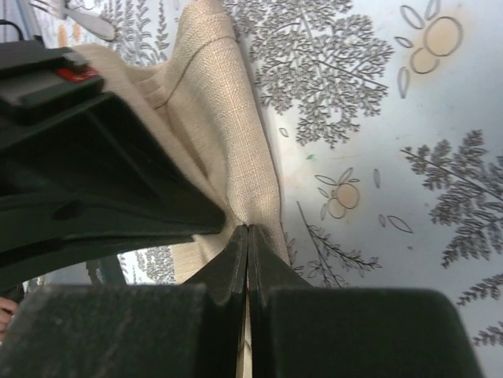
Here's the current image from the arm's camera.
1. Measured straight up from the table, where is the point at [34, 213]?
about 0.096 metres
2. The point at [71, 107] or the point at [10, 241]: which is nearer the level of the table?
the point at [71, 107]
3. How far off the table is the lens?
about 0.110 metres
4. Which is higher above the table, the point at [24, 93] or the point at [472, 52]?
the point at [24, 93]
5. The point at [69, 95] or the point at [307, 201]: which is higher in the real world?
the point at [69, 95]
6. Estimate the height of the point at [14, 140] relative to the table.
about 0.097 metres
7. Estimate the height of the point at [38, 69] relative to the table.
about 0.084 metres
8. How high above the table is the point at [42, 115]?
about 0.087 metres
